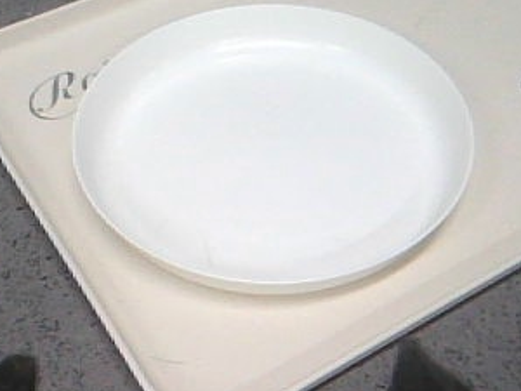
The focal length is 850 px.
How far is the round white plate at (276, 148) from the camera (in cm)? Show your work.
Actual span: about 18.0 cm
Edges: (73, 149), (471, 149)
Span in pixels = 471 - 73 = 398 px
Depth = focal length * actual span / span in pixels = 850 * 18.0 / 398 = 38.4 cm
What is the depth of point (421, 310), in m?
0.34
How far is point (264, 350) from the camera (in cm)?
33.4
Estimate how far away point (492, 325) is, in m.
0.34
